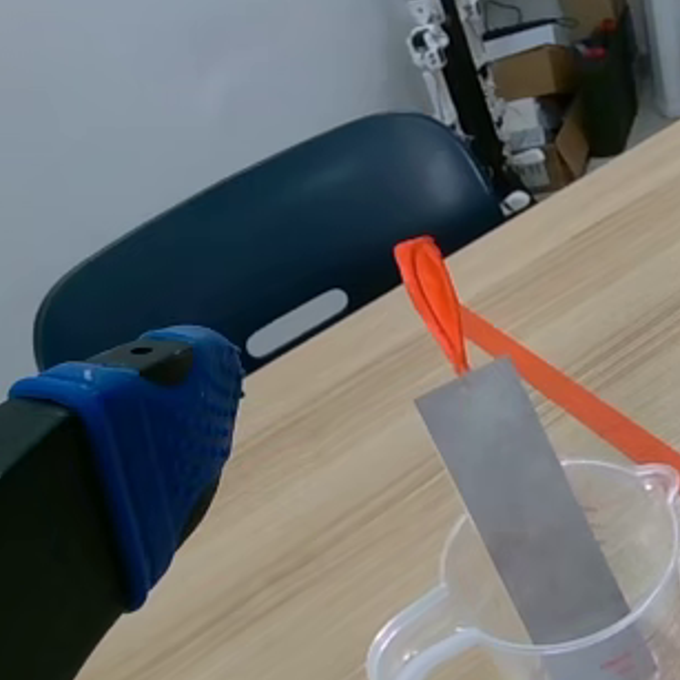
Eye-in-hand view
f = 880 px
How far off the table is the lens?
~33.6 cm
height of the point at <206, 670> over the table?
~0.0 cm
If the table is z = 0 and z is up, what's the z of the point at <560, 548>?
~7.7 cm
